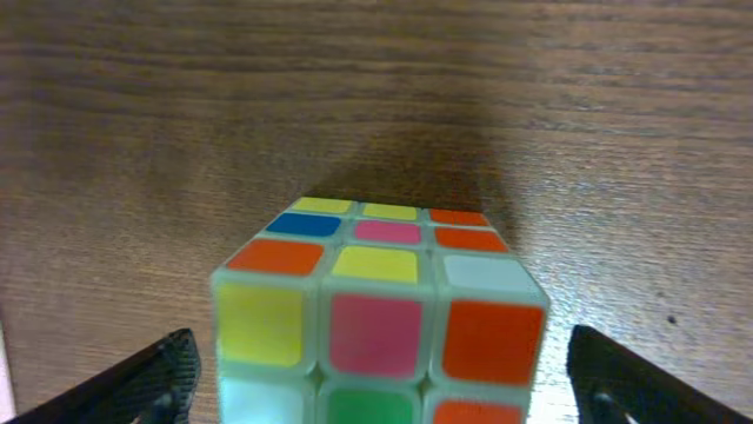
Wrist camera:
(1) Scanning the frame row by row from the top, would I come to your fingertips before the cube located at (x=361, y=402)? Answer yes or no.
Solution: Yes.
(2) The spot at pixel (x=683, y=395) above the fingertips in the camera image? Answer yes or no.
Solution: No.
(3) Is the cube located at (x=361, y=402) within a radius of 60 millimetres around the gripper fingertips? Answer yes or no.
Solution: Yes.
